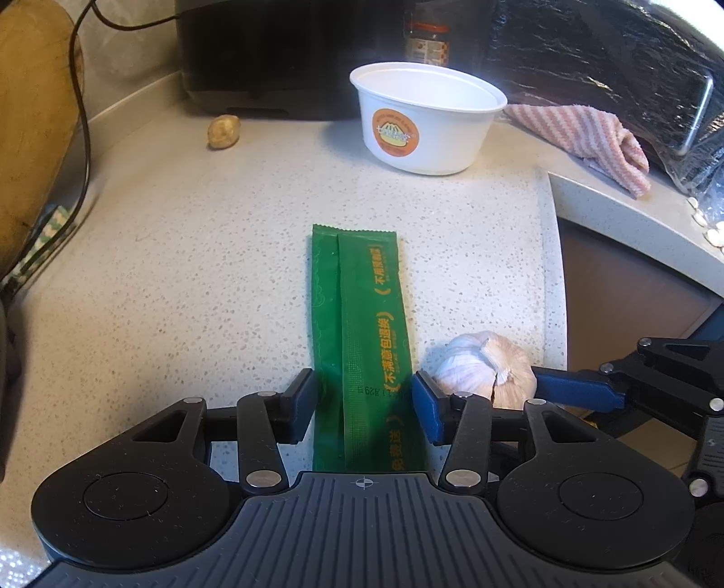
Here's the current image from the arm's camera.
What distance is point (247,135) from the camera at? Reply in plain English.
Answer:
Point (247,135) sits about 34.5cm away.
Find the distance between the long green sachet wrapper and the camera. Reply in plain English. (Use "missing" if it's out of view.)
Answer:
Approximately 17.0cm.
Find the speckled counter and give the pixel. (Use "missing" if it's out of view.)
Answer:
(181,253)
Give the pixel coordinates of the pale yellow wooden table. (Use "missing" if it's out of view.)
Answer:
missing
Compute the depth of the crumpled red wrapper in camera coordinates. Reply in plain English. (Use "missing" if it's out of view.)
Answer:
missing
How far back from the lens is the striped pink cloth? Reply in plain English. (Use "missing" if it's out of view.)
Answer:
33.0cm.
